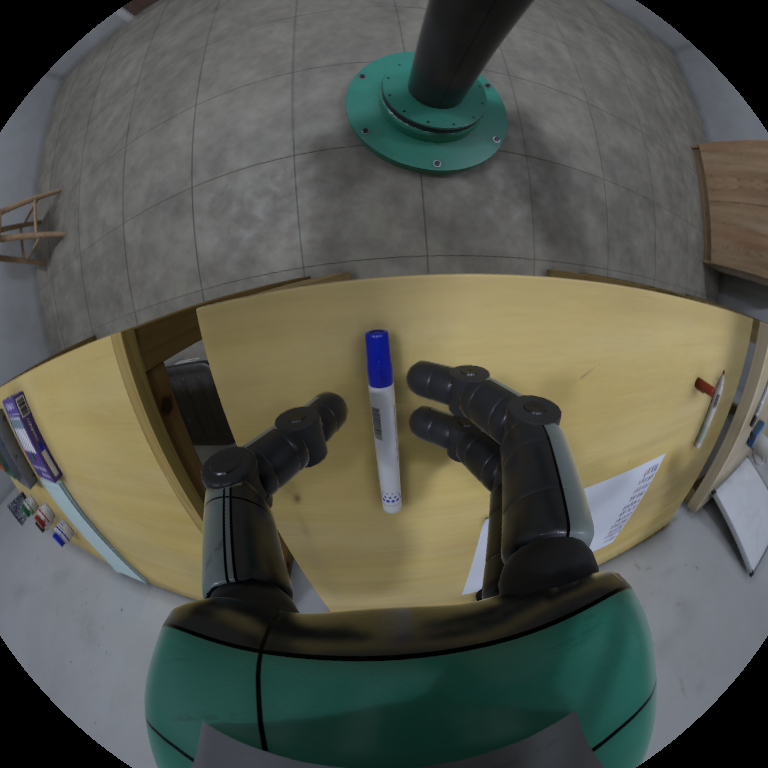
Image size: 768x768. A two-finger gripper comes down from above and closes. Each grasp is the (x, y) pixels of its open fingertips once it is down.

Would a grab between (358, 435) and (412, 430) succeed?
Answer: Yes

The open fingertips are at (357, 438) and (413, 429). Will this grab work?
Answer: Yes

